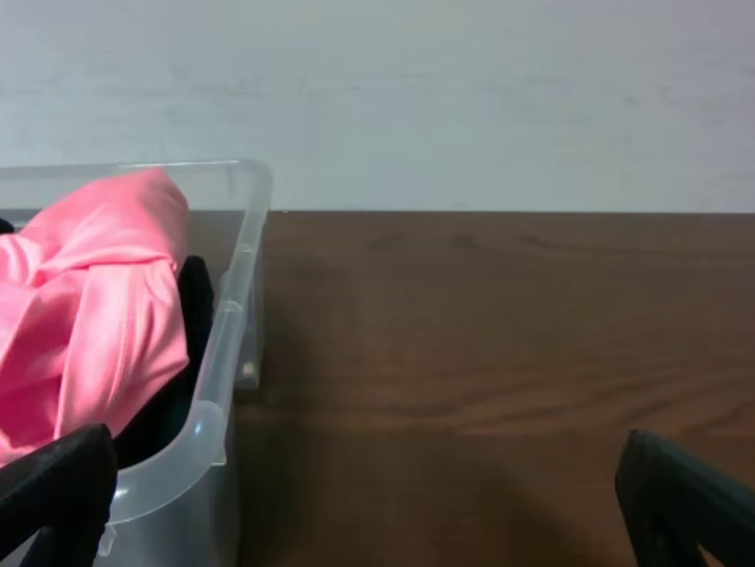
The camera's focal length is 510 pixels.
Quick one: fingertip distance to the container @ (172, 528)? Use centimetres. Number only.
11.2
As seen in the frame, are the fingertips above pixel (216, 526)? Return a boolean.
true
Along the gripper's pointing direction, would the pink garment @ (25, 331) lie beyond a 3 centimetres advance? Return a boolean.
true
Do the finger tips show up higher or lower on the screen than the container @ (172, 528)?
higher
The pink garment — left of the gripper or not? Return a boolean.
true
